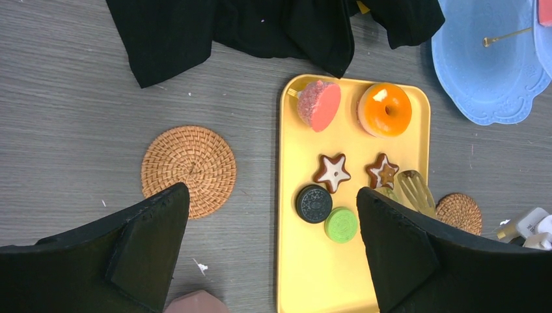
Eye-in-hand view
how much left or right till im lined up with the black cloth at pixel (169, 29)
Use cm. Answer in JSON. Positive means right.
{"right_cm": -9.6}
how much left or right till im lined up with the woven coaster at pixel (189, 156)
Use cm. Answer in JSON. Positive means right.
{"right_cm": -8.8}
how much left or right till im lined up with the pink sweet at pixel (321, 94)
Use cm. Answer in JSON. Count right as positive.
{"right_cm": 4.9}
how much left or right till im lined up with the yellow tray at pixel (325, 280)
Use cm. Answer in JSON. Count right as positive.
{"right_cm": 6.6}
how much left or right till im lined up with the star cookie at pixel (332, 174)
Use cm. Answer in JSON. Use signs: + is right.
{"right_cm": 7.1}
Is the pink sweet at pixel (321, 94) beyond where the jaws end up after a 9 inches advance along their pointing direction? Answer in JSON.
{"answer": false}
